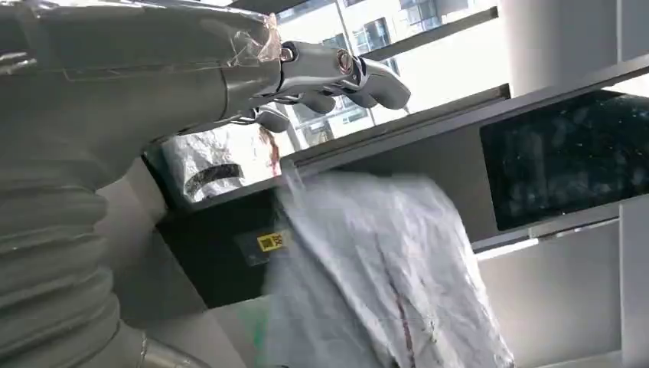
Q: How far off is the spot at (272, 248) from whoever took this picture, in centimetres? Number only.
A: 45.6
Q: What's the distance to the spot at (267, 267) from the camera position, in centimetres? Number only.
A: 47.2
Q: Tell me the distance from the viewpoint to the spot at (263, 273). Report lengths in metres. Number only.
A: 0.477
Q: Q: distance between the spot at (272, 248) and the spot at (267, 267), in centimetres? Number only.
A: 3.6
